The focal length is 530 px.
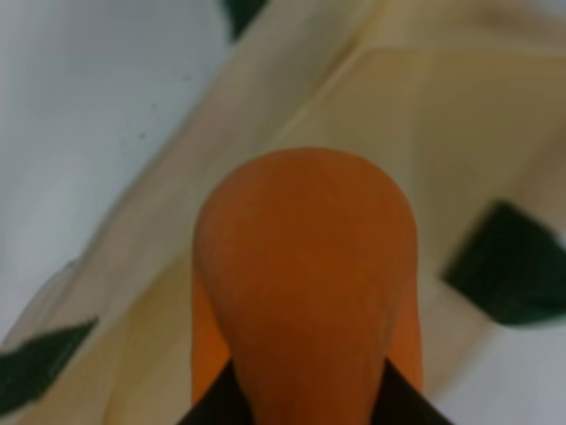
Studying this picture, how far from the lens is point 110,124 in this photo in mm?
333

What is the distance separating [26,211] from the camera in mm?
353

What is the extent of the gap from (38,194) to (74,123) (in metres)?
0.052

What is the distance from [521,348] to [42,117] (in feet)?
1.092

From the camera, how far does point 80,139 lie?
341 millimetres

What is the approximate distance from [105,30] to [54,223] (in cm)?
12.7

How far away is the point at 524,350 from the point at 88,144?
297 millimetres

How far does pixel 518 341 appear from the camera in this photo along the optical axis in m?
0.104

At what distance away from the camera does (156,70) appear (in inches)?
12.79

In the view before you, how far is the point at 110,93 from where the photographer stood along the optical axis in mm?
336

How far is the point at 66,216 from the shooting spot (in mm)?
340

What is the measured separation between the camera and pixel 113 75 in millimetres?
336

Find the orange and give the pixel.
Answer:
(305, 283)

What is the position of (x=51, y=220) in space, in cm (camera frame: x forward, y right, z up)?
(34.4, -14.7, -0.3)

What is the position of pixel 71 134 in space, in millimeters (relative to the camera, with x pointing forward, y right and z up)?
(344, -134, 52)
